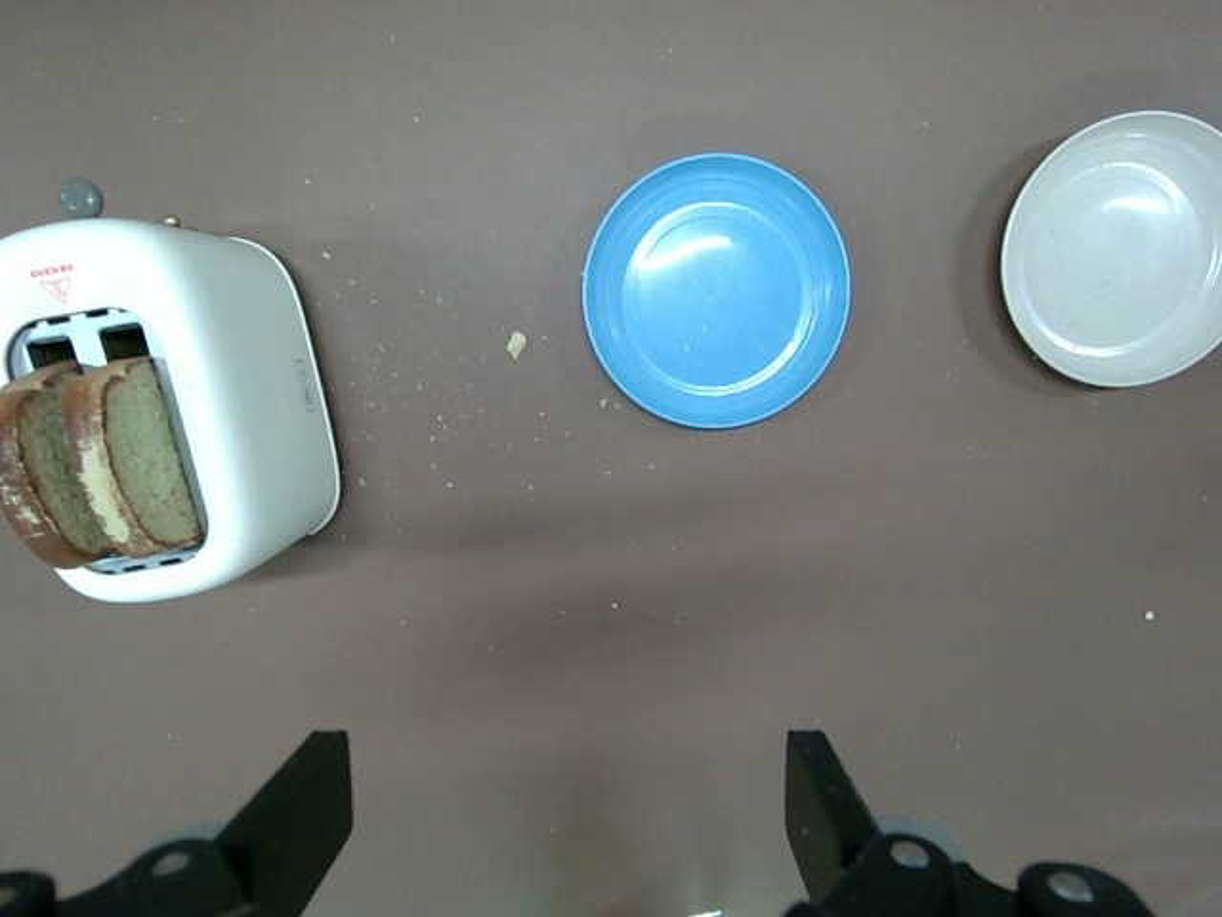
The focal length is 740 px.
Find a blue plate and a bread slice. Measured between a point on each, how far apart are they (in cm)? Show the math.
Blue plate: at (715, 295), depth: about 56.3 cm
Bread slice: at (44, 501), depth: about 37.4 cm
Difference in the image plane: about 39.5 cm
Depth difference = 56.3 - 37.4 = 18.9 cm
Distance = sqrt(difference in the image plane^2 + depth difference^2) = sqrt(39.5^2 + 18.9^2) = 43.8 cm
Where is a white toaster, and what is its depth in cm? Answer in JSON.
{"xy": [96, 291], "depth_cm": 40.6}
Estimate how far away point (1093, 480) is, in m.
0.601
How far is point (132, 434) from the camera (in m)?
0.389
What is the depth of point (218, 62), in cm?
53.5
